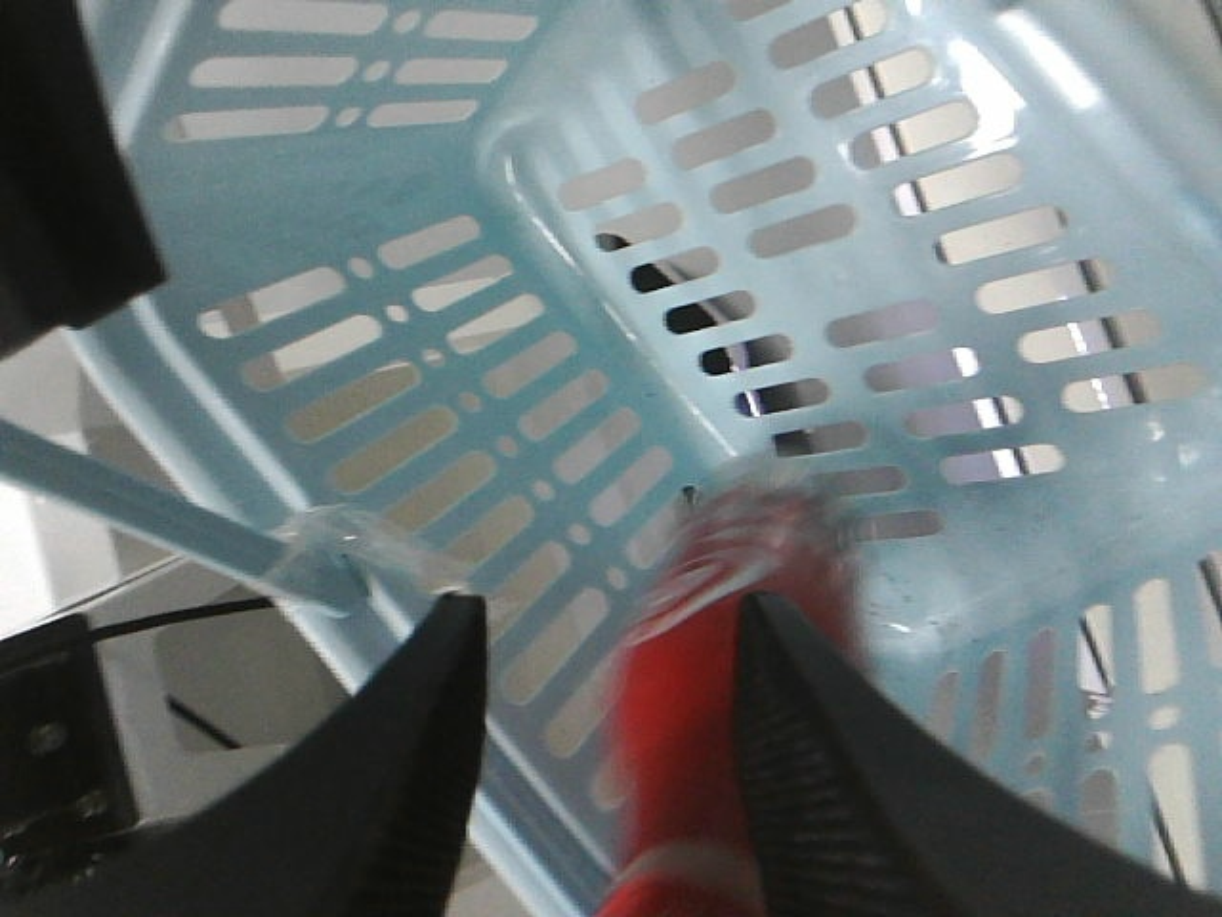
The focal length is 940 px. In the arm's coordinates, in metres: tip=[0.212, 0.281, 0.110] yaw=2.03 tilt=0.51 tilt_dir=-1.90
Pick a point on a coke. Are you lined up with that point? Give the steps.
Coke: pixel (697, 726)
Where the gripper would land: (757, 567)
Error right in the picture ~ 0.001 m
Error up in the picture ~ -0.020 m
Picture right, in the arm's axes = (cos(yaw), sin(yaw)) = (cos(2.03), sin(2.03)) = (-0.443, 0.896)
Picture up, in the arm's axes = (-sin(yaw), cos(yaw)) = (-0.896, -0.443)
Move = error right * picture right + error up * picture up = 0.001 * (-0.443, 0.896) + (-0.020) * (-0.896, -0.443) = (0.017, 0.010) m
New position = tip + move = (0.212, 0.281) + (0.017, 0.010) = (0.229, 0.291) m
Length of the move = sqrt(0.017**2 + 0.010**2) = 0.01972 m
Lined up (within 0.02 m)? 0.01972 < 0.02, so yes
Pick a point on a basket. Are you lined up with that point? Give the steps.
Basket: pixel (384, 230)
Where the gripper would land: (757, 567)
Error right in the picture ~ -0.140 m
Error up in the picture ~ 0.093 m
Picture right, in the arm's axes = (cos(yaw), sin(yaw)) = (cos(2.03), sin(2.03)) = (-0.443, 0.896)
Picture up, in the arm's axes = (-sin(yaw), cos(yaw)) = (-0.896, -0.443)
Move = error right * picture right + error up * picture up = -0.140 * (-0.443, 0.896) + 0.093 * (-0.896, -0.443) = (-0.021, -0.167) m
New position = tip + move = (0.212, 0.281) + (-0.021, -0.167) = (0.191, 0.114) m
Length of the move = sqrt((-0.021)**2 + (-0.167)**2) = 0.168 m
Lined up (within 0.02 m)? 0.168 >= 0.02, so no
